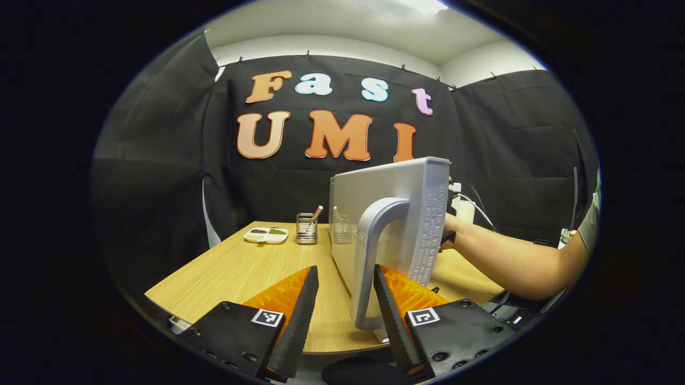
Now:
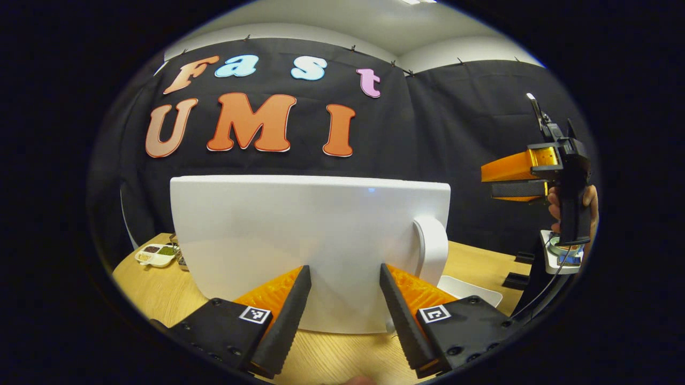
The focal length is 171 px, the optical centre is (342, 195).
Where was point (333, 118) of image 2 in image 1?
[399, 134]
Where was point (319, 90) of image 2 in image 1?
[386, 110]
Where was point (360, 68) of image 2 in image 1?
[414, 88]
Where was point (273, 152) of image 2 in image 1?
[358, 161]
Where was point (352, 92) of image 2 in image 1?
[411, 111]
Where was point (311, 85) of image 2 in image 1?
[379, 105]
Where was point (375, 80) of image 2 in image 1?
[427, 99]
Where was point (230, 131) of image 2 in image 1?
[324, 142]
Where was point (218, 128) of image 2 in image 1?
[313, 139]
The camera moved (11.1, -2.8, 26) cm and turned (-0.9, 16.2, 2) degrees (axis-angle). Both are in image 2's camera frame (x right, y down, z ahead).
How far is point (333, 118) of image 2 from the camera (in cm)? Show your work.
Match in image 1: (399, 134)
Lens distortion: too large to triangulate
Depth by eye ~ 75.5 cm
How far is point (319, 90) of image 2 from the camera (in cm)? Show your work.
Match in image 1: (386, 110)
Lens distortion: too large to triangulate
Depth by eye ~ 70.9 cm
